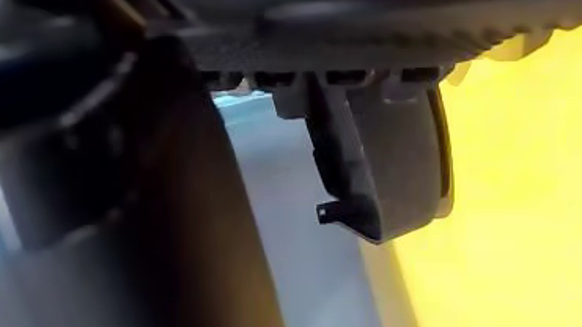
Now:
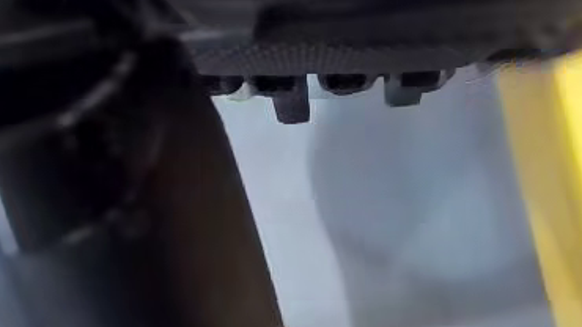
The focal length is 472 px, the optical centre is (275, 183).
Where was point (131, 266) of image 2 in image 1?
on the gripper
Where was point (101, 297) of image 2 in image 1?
on the gripper
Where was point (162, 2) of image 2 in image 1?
on the gripper
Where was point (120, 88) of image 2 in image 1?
on the gripper
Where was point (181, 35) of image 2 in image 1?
on the gripper
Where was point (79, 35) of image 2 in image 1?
on the gripper
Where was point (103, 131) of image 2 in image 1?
on the gripper
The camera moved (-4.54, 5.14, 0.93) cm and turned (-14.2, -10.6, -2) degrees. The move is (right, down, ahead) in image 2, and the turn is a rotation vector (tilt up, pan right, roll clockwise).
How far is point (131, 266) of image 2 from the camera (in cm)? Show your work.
Match in image 1: it moves with the camera, so can't triangulate
Depth ≈ 5.0 cm
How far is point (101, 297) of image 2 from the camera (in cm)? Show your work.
Match in image 1: it moves with the camera, so can't triangulate
Depth ≈ 4.9 cm
